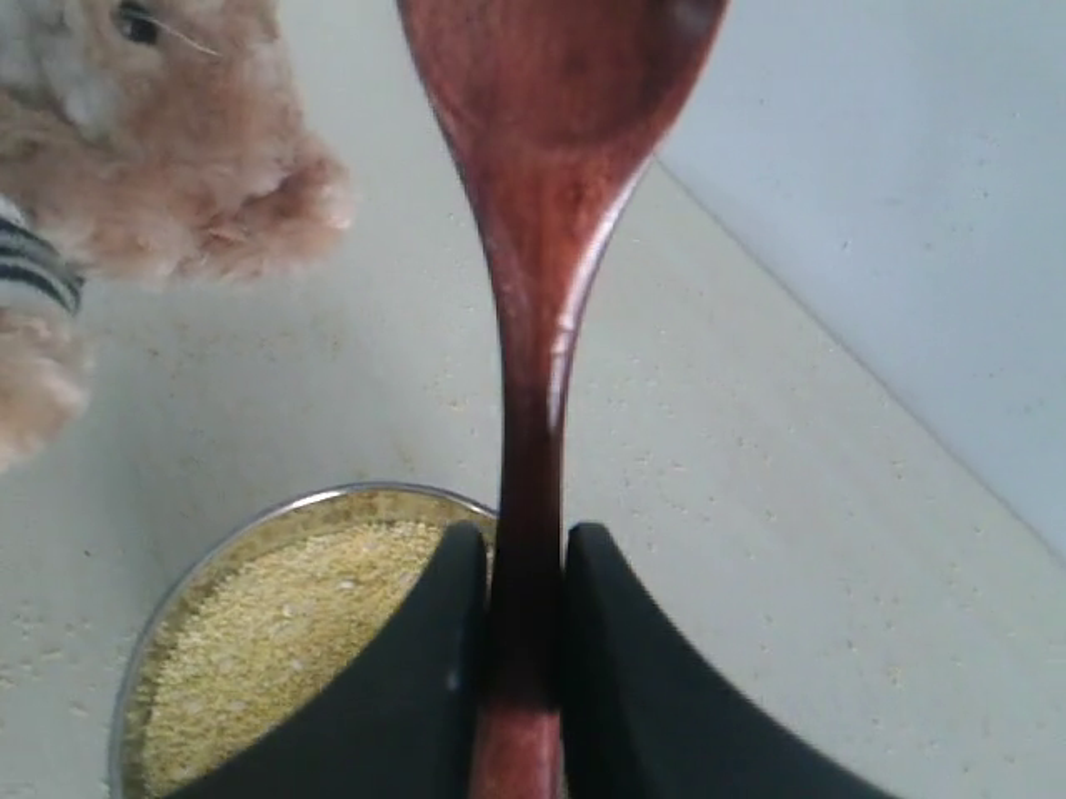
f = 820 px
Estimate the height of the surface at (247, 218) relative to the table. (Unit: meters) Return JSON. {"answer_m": 0.134}
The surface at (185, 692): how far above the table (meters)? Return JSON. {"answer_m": 0.052}
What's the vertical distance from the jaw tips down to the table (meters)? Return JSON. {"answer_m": 0.193}
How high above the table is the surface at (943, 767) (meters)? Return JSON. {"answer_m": 0.000}
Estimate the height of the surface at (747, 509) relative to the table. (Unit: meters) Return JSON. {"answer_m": 0.000}
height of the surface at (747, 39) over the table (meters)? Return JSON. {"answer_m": 0.103}
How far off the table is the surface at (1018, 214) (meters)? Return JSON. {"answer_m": 0.114}
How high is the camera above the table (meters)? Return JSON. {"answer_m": 0.304}
